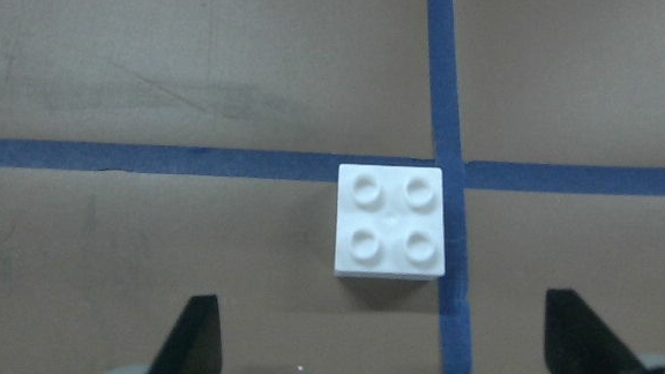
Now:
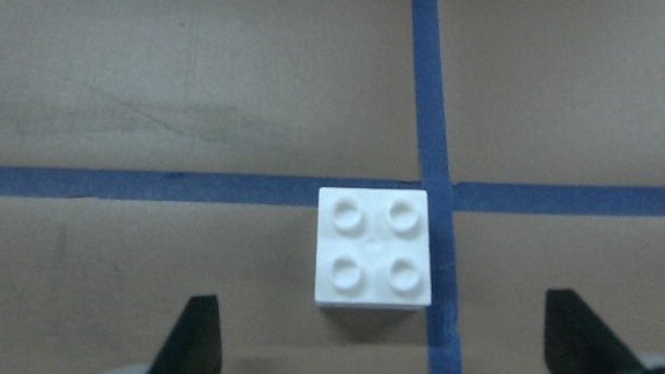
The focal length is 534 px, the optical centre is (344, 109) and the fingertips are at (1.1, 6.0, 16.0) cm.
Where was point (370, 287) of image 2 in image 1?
[388, 258]
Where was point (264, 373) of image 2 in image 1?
[284, 338]
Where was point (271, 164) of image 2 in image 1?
[291, 141]
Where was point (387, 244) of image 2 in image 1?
[403, 218]
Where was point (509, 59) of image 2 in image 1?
[521, 42]
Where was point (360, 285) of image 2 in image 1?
[378, 256]
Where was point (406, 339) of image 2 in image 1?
[419, 308]
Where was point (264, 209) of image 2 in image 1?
[285, 183]
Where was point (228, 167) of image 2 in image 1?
[249, 144]
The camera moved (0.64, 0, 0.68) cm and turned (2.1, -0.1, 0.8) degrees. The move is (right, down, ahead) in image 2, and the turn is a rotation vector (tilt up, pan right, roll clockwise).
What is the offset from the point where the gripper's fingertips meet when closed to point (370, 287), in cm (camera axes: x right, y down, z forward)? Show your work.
Same point in image 1: (388, 258)
Lens distortion: small
Without the rotation = (388, 258) rotated by (-2.1, 0.1, -0.8) degrees = (392, 279)
Disparity in x = 392 - 370 = 22 px
Pixels from centre = 392 - 344 = 48 px
Depth = (focal length × move right - pixels from centre × move ahead) / disparity = (534 × 0.64 - 48 × 0.68) / 22 = (341.76 - 32.64) / 22 = 309.12 / 22 = 14.1 cm
Right of the camera = (x - centre x) × depth / focal length = (370 - 344) × 14.1 / 534 = 0.7 cm
Down from the camera = (y - centre y) × depth / focal length = (287 - 109) × 14.1 / 534 = 4.7 cm
Offset = (right, down, depth) - fingertips = (0.7, 4.7, 14.1) - (1.1, 6.0, 16.0) = (-0.4, -1.3, -1.9) cm
Between the fingers? maybe
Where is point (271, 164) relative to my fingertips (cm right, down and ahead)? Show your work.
Same point in image 1: (291, 141)
Lens distortion: small
Without the rotation = (291, 141) rotated by (-2.1, 0.1, -0.8) degrees = (292, 161)
Disparity in x = 292 - 271 = 21 px
Pixels from centre = 292 - 344 = -52 px
Depth = (focal length × move right - pixels from centre × move ahead) / disparity = (534 × 0.64 - (-52) × 0.68) / 21 = (341.76 - (-35.36)) / 21 = 377.12 / 21 = 18.0 cm
Right of the camera = (x - centre x) × depth / focal length = (271 - 344) × 18.0 / 534 = -2.5 cm
Down from the camera = (y - centre y) × depth / focal length = (164 - 109) × 18.0 / 534 = 1.9 cm
Offset = (right, down, depth) - fingertips = (-2.5, 1.9, 18.0) - (1.1, 6.0, 16.0) = (-3.6, -4.1, 2.0) cm
Between the fingers? no
